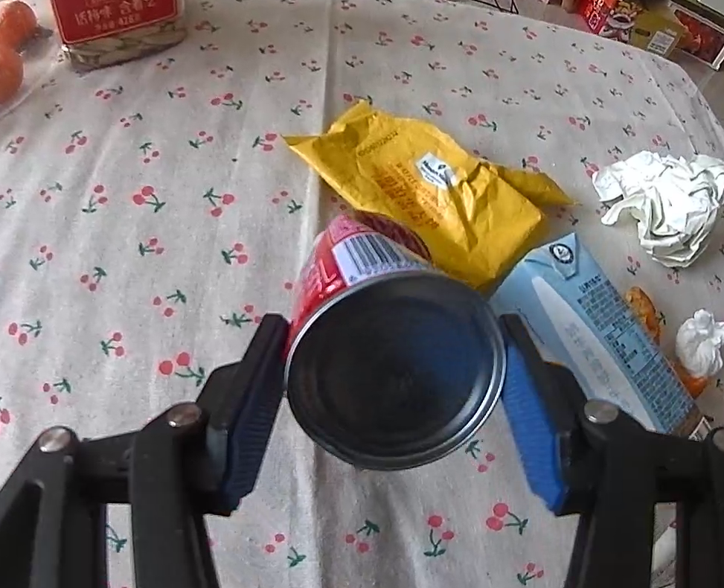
(1) Need to know the nearer one: pixel (405,213) or pixel (199,477).
a: pixel (199,477) b: pixel (405,213)
Solution: a
(2) Pixel (206,64) — depth?
a: 767 mm b: 248 mm c: 361 mm d: 526 mm
Solution: b
(3) Pixel (173,32) further away than pixel (324,351)?
a: Yes b: No
Solution: a
(4) what depth is pixel (306,475) at
a: 107 mm b: 161 mm
Solution: b
(5) Pixel (576,138): less than 120 mm from camera?
a: No b: Yes
Solution: a
(6) Estimate, in the real 3D scene, the distance from pixel (324,351) to pixel (405,213).
a: 11 mm b: 118 mm c: 54 mm d: 25 mm
Solution: b
